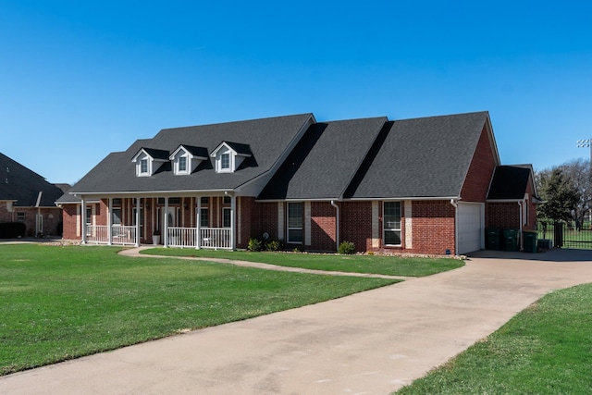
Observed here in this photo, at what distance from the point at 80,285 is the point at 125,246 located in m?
16.5

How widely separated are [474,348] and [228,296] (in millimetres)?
6380

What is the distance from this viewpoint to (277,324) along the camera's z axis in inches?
377

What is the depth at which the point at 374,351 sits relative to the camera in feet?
25.1

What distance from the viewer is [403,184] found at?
24.2 m

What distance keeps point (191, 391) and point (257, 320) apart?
3988 millimetres

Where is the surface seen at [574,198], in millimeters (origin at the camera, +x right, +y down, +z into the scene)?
(26013, 86, 49625)

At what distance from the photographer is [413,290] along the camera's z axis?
13.8m

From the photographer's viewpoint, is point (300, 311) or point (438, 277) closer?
point (300, 311)

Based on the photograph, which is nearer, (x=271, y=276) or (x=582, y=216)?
(x=271, y=276)

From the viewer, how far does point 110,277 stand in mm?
16062

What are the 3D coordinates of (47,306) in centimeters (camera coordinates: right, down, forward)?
(-504, 221, 1079)

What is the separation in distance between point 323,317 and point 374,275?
710 cm

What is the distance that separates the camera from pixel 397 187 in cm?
2416

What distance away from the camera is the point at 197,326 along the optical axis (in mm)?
9273

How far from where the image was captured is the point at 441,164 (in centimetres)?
2472

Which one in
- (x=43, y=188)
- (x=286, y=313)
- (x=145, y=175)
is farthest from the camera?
(x=43, y=188)

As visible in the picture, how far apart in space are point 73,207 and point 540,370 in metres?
37.0

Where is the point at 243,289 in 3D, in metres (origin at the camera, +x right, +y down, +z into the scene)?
(-1.36, 2.38, 13.84)

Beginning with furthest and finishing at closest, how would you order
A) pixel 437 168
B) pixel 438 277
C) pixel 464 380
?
pixel 437 168, pixel 438 277, pixel 464 380

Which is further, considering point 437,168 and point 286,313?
point 437,168

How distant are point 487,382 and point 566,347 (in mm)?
2119

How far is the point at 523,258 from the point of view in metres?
22.7
